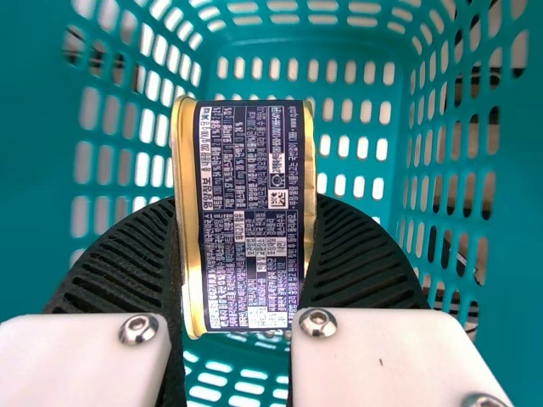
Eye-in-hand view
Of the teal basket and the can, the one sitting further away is the teal basket.
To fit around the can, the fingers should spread 4.8 cm.
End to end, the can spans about 8.3 cm.
